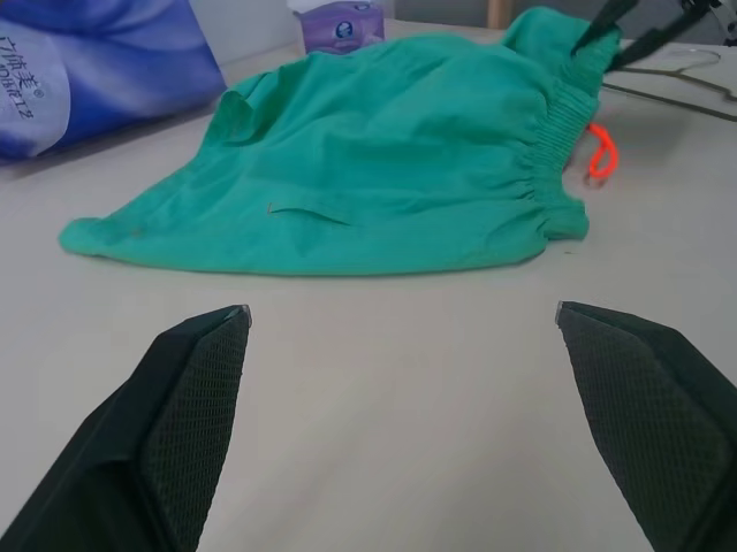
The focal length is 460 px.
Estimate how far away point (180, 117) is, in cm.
48.9
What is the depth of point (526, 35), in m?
0.339
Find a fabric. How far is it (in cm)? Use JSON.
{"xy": [410, 154], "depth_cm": 31.7}
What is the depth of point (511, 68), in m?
0.318
